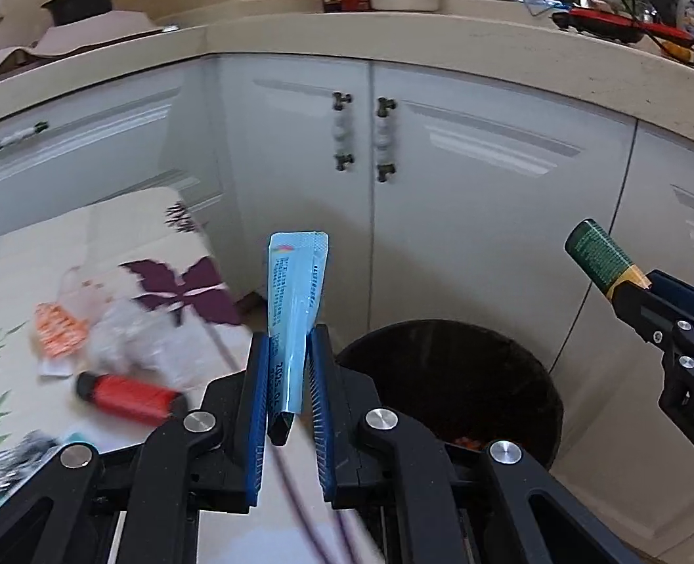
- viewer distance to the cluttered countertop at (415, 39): 39.0 cm
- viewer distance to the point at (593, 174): 35.9 cm
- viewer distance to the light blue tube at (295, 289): 13.8 cm
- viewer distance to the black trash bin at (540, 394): 42.7 cm
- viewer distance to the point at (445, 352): 51.6 cm
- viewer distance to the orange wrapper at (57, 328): 22.4 cm
